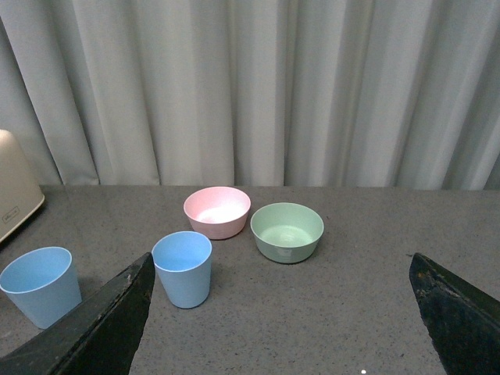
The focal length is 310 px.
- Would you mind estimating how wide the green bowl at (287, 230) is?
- 11.2 centimeters
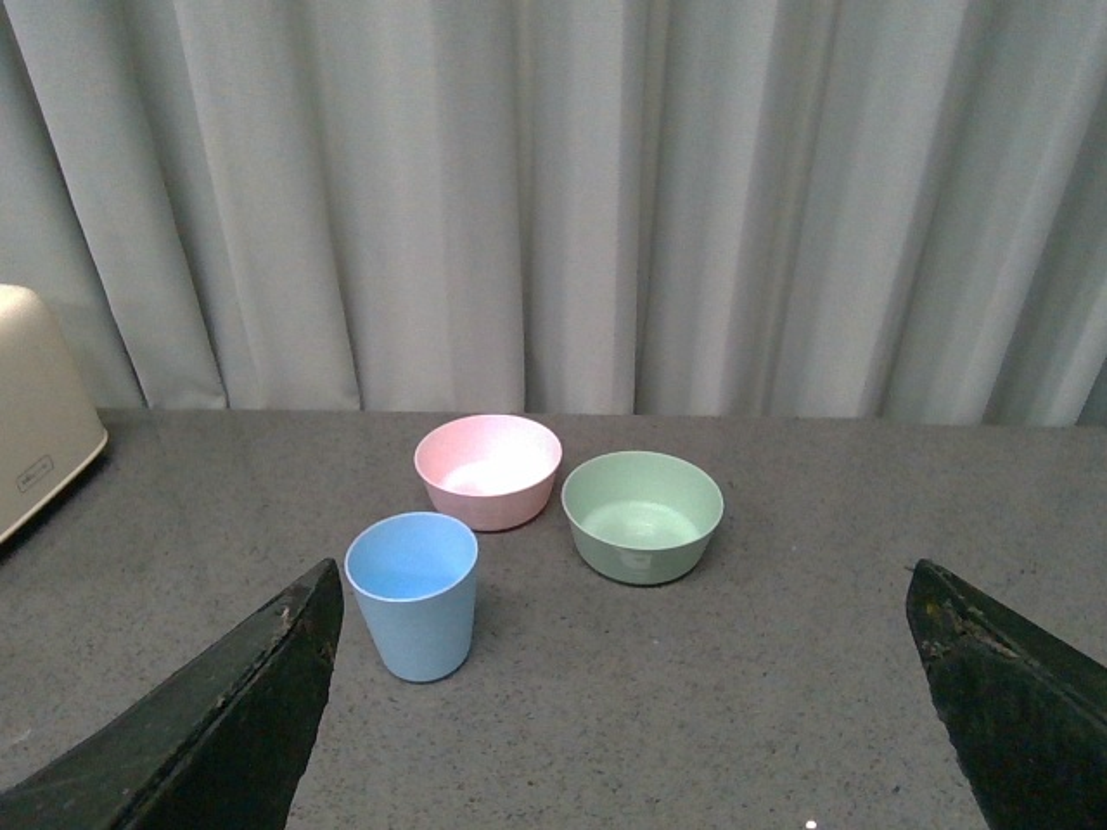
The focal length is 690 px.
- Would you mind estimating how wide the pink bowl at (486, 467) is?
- 11.1 centimeters
